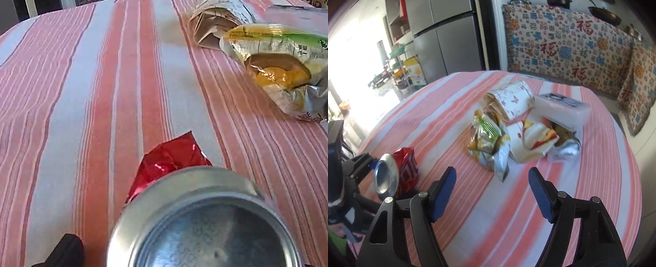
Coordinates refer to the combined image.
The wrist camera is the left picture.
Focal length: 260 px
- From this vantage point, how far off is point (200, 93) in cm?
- 18.1 cm
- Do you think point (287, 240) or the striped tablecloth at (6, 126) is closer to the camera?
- Point (287, 240)
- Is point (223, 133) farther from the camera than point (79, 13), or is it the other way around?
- Point (79, 13)
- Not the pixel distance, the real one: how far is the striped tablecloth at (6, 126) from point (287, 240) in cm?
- 18.8 cm
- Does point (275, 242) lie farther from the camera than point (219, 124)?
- No
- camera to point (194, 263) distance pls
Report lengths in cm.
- 6.3 cm
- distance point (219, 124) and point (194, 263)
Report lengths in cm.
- 10.8 cm
